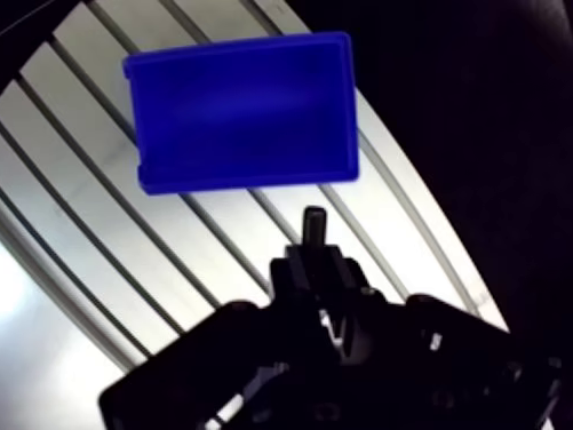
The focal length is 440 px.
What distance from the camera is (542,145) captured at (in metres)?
1.322

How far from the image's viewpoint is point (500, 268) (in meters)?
1.448

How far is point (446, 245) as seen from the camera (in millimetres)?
401

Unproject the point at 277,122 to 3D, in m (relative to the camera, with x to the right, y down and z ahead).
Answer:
(-0.007, -0.076, 0.357)

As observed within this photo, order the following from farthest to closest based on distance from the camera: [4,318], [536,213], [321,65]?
[536,213], [4,318], [321,65]

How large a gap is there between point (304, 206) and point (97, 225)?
193mm

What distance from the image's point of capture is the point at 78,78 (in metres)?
0.347

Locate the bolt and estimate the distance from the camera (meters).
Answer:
(316,221), 0.182 meters

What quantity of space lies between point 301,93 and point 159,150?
12.5 centimetres

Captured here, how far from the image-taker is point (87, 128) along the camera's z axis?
14.10 inches

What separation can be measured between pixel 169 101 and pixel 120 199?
0.105 meters

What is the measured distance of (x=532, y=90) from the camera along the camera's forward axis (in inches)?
49.75

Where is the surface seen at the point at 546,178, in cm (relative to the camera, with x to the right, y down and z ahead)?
(92.6, -12.7, 135.8)

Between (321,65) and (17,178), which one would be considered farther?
(17,178)

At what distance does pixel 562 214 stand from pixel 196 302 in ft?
4.888

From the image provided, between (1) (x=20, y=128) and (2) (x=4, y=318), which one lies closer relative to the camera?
(1) (x=20, y=128)

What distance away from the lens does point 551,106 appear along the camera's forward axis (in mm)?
1279

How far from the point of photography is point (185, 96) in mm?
350
